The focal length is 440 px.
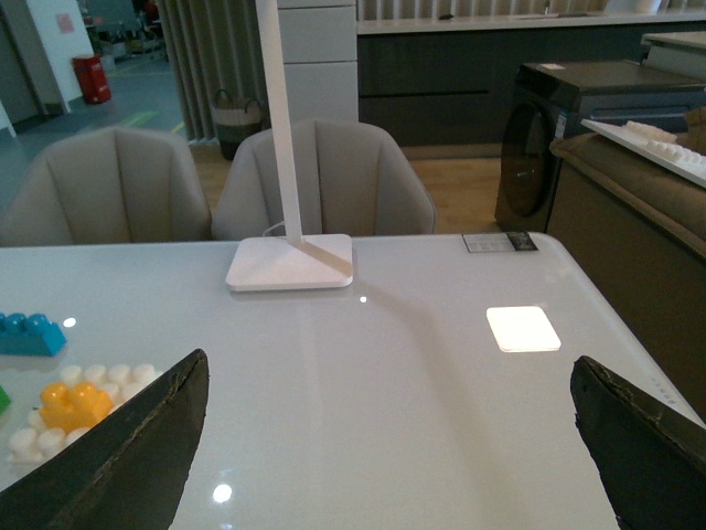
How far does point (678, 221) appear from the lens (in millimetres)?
1145

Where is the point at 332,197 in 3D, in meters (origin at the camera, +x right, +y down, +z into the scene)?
(-0.051, -0.179, 1.083)

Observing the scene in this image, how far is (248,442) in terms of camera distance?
504mm

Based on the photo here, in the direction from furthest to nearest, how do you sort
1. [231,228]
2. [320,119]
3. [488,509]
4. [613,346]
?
[320,119], [231,228], [613,346], [488,509]

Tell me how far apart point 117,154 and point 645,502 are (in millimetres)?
1184

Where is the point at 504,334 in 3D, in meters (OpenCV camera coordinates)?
(0.225, 0.095, 0.650)

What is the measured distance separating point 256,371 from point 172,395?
1.763ft

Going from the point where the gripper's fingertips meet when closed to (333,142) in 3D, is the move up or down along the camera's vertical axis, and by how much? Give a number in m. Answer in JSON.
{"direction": "up", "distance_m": 0.326}

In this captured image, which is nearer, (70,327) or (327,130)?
(70,327)

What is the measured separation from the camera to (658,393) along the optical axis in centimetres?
54.8

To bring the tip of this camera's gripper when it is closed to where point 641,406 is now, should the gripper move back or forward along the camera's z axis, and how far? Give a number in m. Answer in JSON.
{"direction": "back", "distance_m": 0.020}

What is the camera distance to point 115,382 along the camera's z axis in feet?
1.794

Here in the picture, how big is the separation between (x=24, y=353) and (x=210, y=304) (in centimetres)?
26.3

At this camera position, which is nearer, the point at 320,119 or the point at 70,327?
the point at 70,327

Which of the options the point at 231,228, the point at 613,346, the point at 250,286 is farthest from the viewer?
the point at 231,228

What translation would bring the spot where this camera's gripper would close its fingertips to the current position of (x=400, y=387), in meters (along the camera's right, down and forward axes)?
(0.054, 0.130, 0.471)

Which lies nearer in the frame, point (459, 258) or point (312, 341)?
point (312, 341)

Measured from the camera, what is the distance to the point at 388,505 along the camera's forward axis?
44.1 centimetres

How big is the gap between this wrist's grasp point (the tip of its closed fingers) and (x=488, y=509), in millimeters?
416

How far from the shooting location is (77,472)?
0.064 m

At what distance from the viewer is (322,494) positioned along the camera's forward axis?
45.2cm

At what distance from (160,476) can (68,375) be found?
1.934 ft

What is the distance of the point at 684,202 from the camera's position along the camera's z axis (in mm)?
1151

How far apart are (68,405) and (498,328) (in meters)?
0.569

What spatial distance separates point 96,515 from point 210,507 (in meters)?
0.443

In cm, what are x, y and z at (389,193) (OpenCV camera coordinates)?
(8.7, -18.0, 103.7)

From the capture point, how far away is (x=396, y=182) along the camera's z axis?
102.0 centimetres
